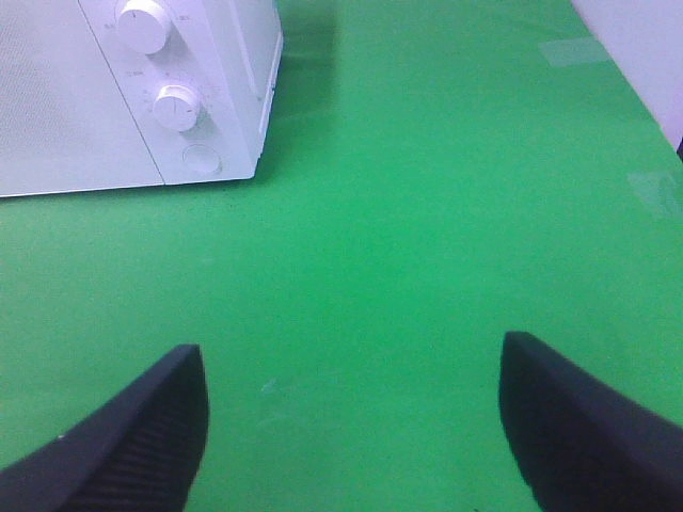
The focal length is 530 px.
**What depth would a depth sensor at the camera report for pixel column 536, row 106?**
59.3 centimetres.

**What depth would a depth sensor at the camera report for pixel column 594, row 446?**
8.0 centimetres.

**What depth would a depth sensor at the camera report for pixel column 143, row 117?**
48.0 centimetres.

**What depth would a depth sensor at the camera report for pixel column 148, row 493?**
8.9 centimetres.

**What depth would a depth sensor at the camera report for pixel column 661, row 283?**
42.4 centimetres.

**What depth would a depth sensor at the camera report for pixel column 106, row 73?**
44.7 centimetres.

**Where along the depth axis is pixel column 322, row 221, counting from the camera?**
49.9 centimetres.

